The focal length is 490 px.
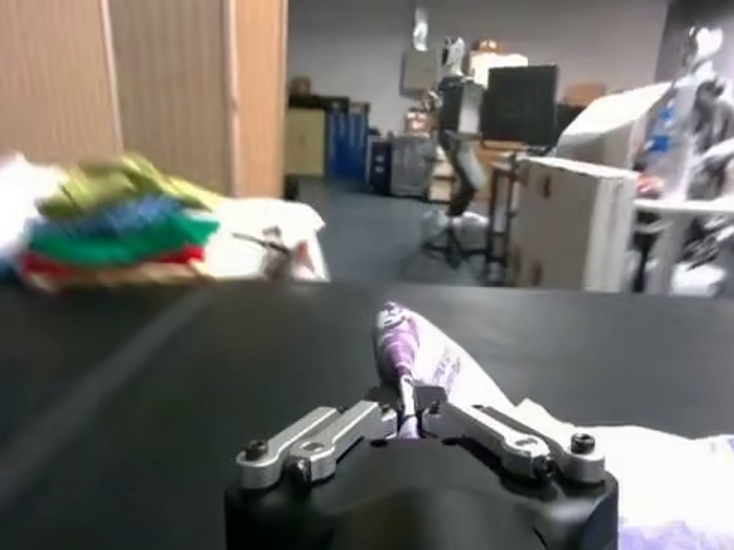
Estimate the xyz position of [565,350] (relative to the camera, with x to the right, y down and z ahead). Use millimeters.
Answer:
(196, 74, 475)

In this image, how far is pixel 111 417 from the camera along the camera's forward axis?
0.359m

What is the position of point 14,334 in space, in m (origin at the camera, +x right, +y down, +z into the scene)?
(-0.343, 0.057, 0.486)

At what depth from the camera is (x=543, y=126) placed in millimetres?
2079

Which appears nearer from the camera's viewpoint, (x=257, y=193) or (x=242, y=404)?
(x=242, y=404)

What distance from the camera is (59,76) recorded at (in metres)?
1.918

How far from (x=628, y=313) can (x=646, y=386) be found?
0.577 feet

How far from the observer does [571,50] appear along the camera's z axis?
682.3 cm

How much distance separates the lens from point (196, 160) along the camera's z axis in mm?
2094

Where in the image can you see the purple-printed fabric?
[407, 350]

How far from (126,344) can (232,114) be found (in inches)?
68.46

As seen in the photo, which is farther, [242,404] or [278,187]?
[278,187]

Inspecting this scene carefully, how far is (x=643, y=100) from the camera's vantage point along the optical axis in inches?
89.98

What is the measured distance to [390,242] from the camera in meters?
4.134

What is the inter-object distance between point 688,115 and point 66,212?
2.874 meters

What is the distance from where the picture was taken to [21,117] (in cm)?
189.7

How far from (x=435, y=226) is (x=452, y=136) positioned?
0.832m

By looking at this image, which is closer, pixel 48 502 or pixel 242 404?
pixel 48 502
